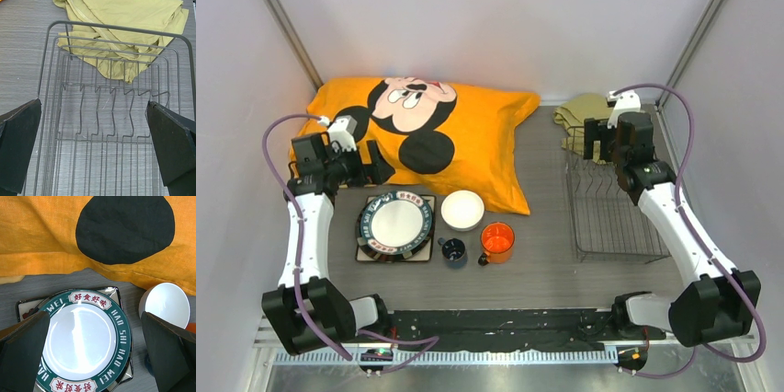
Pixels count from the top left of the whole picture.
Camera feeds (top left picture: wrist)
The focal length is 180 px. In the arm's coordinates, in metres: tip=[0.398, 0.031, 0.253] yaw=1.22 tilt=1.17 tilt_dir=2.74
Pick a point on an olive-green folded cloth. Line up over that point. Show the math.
Olive-green folded cloth: at (119, 14)
Where the gripper would land: (83, 126)
Offset right in the picture ≈ 0.072 m
Offset up in the picture ≈ 0.237 m
Picture right, in the arm's axes = (cos(yaw), sin(yaw)) = (cos(1.22), sin(1.22)) = (0.344, 0.939)
Picture up, in the arm's axes = (-sin(yaw), cos(yaw)) = (-0.939, 0.344)
Move = offset right × picture right + offset up × picture up = 0.072 × (0.344, 0.939) + 0.237 × (-0.939, 0.344) = (-0.198, 0.149) m
Goal = tip + move = (0.398, 0.031) + (-0.198, 0.149) = (0.200, 0.180) m
Distance to move = √((-0.198)² + 0.149²) = 0.248 m
Lined up already (within 0.02 m)? 0.248 ≥ 0.02, so no
